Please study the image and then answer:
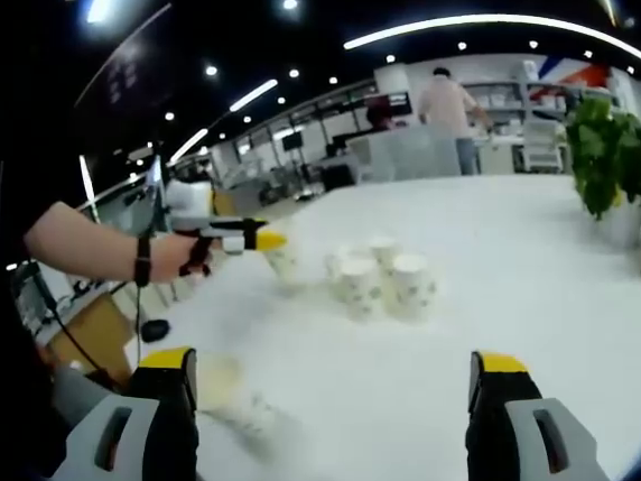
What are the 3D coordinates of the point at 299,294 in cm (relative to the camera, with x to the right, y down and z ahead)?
(-4.0, 10.4, 45.1)

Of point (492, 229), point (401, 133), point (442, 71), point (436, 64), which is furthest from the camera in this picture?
point (436, 64)

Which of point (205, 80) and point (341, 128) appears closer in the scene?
point (205, 80)

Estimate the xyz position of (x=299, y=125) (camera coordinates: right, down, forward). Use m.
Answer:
(-0.502, -2.707, 5.105)

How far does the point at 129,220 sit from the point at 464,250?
19.920 ft

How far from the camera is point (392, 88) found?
13.511 feet

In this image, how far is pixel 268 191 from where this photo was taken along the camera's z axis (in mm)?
5223

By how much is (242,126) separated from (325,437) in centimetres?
620.5

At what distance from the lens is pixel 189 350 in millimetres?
93

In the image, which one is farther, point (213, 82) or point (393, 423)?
point (213, 82)

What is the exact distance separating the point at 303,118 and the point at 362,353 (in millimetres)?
5678

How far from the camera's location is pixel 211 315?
465 millimetres

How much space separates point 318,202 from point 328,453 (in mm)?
1048

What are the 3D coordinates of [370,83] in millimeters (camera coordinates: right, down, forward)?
(1067, -3513, 4387)

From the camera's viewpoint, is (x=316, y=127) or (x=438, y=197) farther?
(x=316, y=127)

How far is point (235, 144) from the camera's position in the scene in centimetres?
531.7

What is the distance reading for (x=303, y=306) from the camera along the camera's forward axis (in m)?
0.410

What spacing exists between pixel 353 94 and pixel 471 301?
5.589m

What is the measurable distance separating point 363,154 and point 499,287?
2.116 metres

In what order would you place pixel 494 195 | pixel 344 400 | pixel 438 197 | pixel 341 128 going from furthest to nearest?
1. pixel 341 128
2. pixel 438 197
3. pixel 494 195
4. pixel 344 400

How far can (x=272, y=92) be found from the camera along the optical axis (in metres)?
4.935

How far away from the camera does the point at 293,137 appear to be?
4.576 metres

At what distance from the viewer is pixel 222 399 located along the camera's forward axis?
0.153 meters
